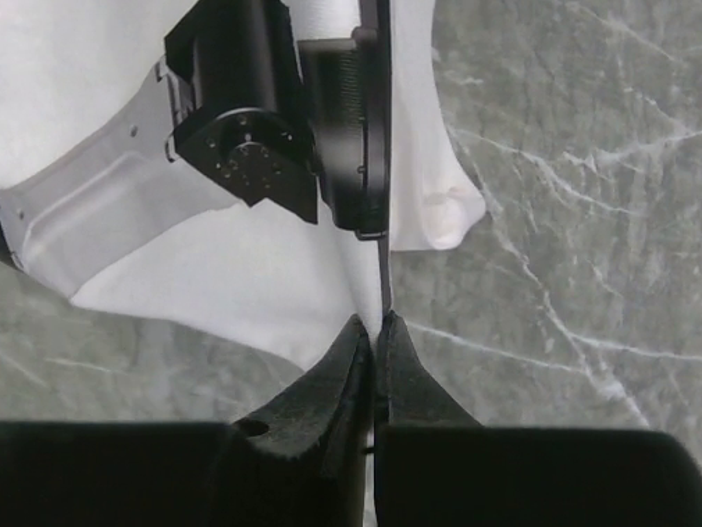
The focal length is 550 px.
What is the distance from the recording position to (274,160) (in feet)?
0.50

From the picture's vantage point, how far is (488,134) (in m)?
0.27

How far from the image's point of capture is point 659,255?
0.30 metres

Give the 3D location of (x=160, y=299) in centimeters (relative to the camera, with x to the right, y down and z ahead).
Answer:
(-6.4, 1.2, 18.9)

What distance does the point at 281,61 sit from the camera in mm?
141

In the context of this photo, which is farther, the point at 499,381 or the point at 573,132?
the point at 499,381

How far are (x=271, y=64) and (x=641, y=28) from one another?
22.3cm

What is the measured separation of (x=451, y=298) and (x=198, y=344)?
5.30 inches

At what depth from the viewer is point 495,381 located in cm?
31.2

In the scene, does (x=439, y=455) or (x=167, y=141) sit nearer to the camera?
(x=439, y=455)

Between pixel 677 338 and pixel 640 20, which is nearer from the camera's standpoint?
pixel 640 20

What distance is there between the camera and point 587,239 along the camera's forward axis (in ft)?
0.97

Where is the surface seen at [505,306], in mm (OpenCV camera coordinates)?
(86, 24, 300)

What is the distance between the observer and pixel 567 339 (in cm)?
31.0

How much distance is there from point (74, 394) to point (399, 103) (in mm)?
217

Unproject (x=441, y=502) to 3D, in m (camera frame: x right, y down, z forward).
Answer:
(0.005, 0.014, 0.031)

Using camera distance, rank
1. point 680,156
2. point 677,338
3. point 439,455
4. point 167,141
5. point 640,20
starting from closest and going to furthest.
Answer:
point 439,455, point 167,141, point 640,20, point 680,156, point 677,338

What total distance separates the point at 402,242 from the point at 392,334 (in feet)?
0.50

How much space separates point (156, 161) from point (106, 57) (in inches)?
1.30

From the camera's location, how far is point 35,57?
0.17 m

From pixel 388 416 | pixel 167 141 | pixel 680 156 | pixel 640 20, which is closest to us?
pixel 388 416

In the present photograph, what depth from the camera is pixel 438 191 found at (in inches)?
10.57

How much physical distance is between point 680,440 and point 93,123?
14.65 inches
